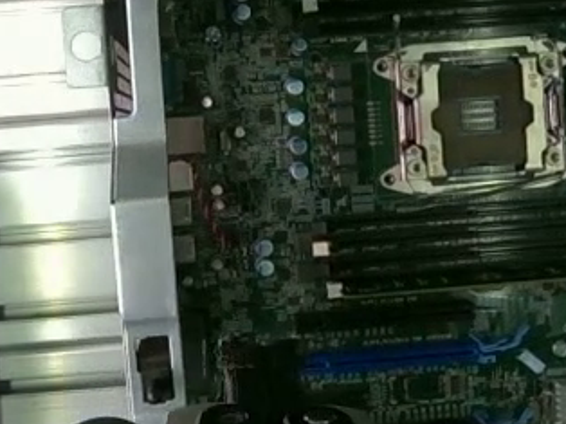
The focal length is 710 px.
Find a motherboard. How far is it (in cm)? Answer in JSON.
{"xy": [464, 159], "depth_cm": 35.2}
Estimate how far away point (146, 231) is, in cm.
20.3
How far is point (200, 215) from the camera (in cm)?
34.7
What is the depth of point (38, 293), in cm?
37.2
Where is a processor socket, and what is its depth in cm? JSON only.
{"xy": [480, 107], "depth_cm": 35.1}
